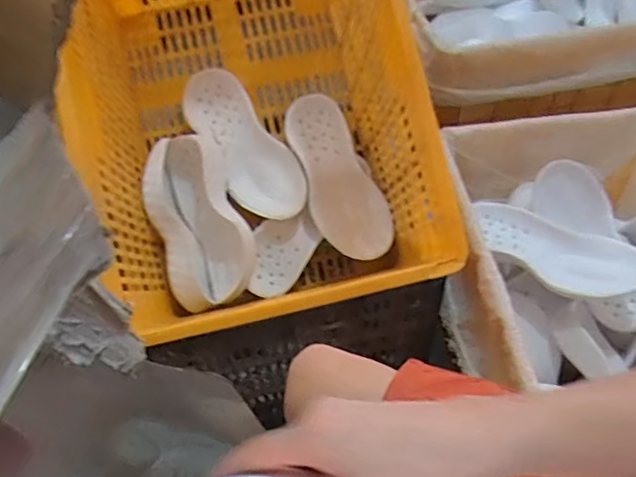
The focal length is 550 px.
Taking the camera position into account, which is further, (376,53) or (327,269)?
(327,269)

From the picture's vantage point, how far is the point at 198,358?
0.917 meters

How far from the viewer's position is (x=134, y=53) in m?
1.118

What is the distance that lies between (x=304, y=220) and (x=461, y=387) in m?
0.561

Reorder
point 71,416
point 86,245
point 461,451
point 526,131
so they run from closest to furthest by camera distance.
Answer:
1. point 461,451
2. point 86,245
3. point 71,416
4. point 526,131

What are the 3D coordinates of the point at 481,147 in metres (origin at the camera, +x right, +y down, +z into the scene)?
(0.339, -0.189, 1.138)

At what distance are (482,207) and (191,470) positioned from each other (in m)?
0.707

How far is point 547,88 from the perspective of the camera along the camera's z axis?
143.6 centimetres

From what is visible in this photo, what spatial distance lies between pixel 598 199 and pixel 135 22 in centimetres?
99.8

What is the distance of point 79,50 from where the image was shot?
794 millimetres

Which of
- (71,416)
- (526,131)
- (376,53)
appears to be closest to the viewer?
(71,416)

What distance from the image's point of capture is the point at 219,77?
1.091 metres

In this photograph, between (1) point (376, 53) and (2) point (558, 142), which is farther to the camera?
(2) point (558, 142)

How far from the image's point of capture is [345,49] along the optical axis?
1.117m

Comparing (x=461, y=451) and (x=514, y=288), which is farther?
(x=514, y=288)

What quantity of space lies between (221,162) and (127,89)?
0.702 ft

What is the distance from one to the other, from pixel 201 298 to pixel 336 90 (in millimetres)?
506

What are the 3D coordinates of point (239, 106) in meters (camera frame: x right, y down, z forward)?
(-0.156, -0.262, 1.085)

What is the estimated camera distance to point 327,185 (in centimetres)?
104.9

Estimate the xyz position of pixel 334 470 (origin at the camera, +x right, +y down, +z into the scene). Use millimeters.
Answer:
(9, 123, 290)

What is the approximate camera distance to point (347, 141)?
3.548ft

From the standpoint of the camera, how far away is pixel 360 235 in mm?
1035

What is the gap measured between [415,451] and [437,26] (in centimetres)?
148.6
